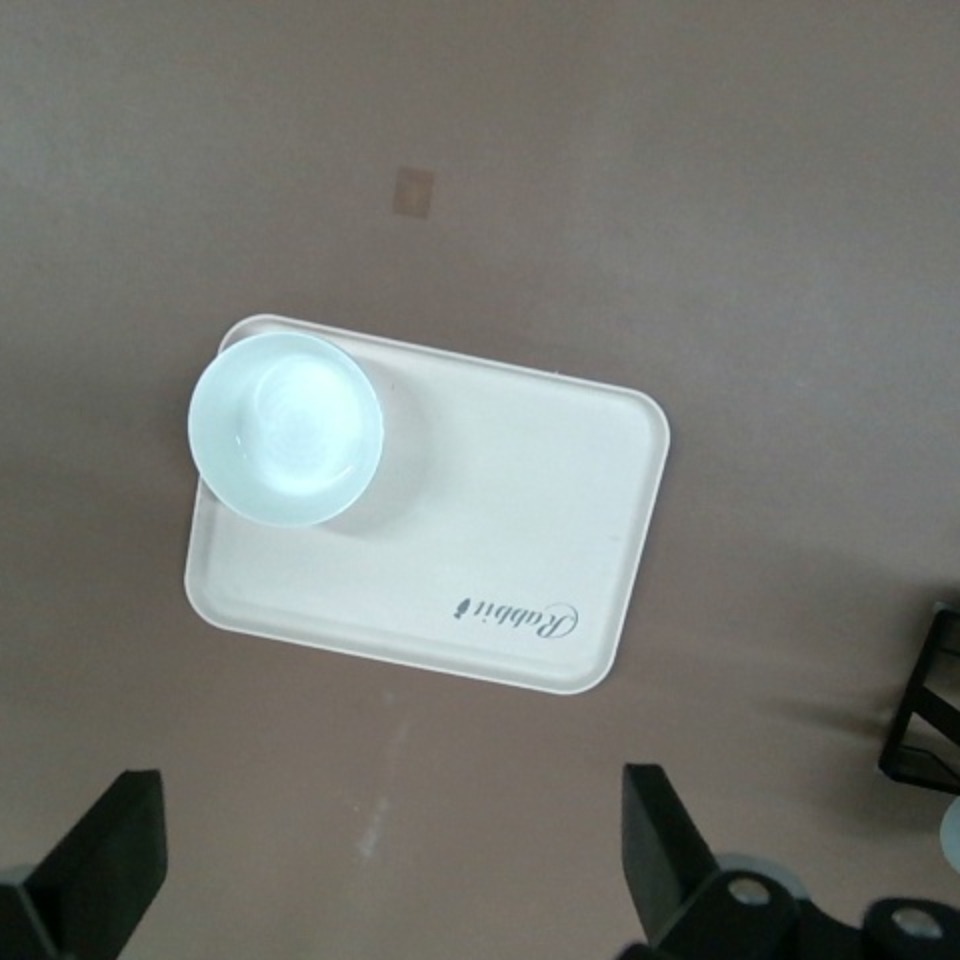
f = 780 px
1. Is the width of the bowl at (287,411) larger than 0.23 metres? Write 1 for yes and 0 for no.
0
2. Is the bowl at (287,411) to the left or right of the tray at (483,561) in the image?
left
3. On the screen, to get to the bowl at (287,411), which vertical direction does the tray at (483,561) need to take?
up
